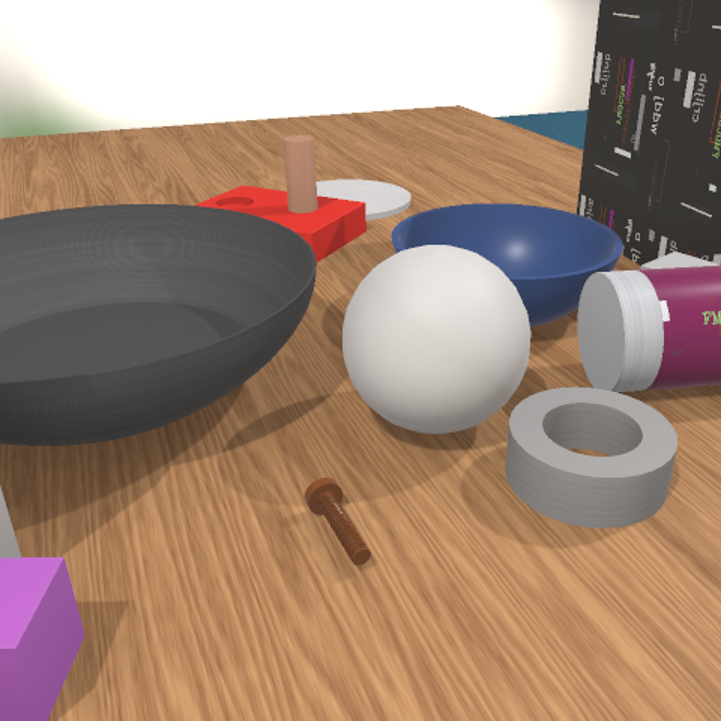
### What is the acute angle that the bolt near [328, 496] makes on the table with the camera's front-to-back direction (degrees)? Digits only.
22

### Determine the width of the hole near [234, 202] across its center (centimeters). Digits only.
2

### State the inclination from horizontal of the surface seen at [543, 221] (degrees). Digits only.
73

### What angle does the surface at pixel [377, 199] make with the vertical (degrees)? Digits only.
90

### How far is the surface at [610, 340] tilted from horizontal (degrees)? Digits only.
90

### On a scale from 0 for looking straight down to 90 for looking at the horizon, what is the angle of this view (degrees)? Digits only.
62

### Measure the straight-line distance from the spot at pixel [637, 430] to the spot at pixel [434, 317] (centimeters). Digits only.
8

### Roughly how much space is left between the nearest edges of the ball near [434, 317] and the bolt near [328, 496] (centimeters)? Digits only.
3

